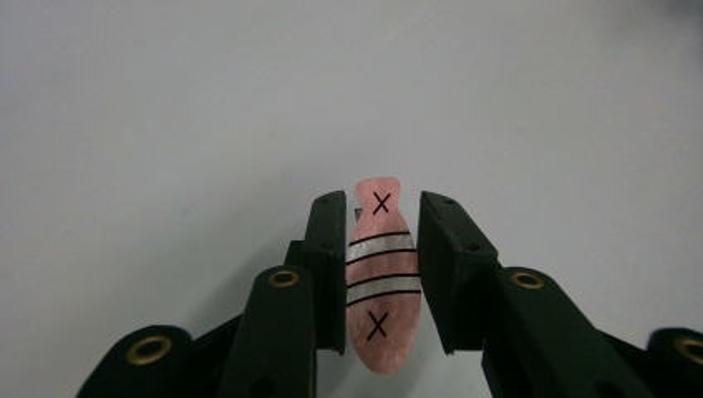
Determine whether the point at column 395, row 244 is positioned at a distance of less than 5 cm from the camera. Return a boolean. Answer: false
Find which of the point at column 491, row 55 and the point at column 516, row 284 lies farther from the camera. Answer: the point at column 491, row 55
The point at column 577, row 199 further away than the point at column 387, row 350? Return a boolean. Answer: true
Kindly provide the distance between the point at column 395, row 244 and the point at column 387, row 350. Report lengths in cm. No need to be exact. Answer: roughly 3 cm
Between the point at column 473, row 163 and the point at column 421, row 382, which is further from where the shot was taken? Answer: the point at column 473, row 163
Work out how far the point at column 473, row 163 is from the point at column 491, row 55. Report lengths in cm. No need to be exact. Answer: roughly 9 cm
